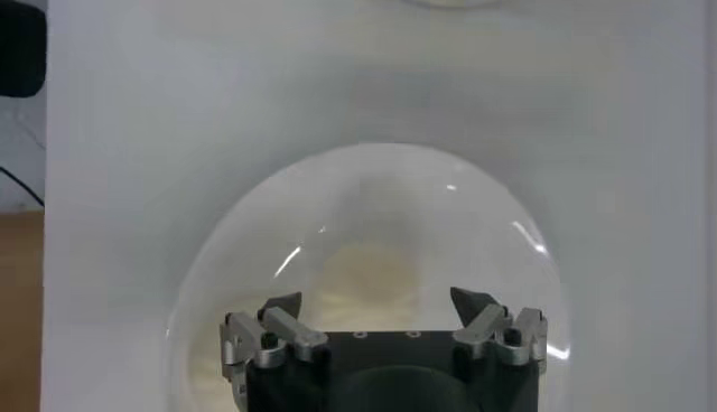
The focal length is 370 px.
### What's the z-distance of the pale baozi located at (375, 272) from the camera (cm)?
29.1 centimeters

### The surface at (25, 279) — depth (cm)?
87.4 centimeters

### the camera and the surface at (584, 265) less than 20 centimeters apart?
no

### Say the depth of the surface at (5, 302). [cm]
86.6 centimeters

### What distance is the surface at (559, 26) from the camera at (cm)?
33.7 centimeters

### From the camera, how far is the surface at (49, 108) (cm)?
24.5 centimeters

